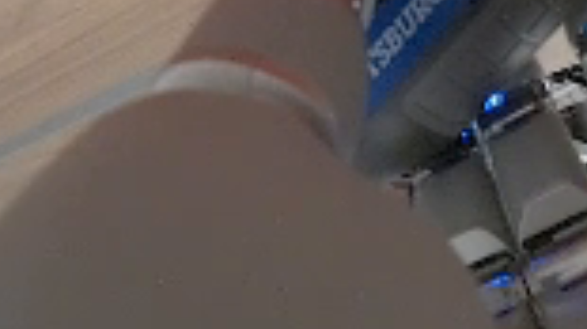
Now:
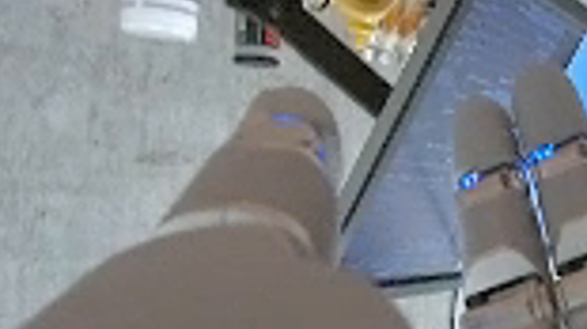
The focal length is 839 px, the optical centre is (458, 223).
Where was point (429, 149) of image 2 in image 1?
out of view
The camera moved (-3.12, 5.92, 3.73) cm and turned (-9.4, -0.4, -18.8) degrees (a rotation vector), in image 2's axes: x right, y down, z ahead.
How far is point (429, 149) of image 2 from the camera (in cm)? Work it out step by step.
Same point in image 1: out of view, so can't triangulate
Estimated depth ≈ 84.7 cm
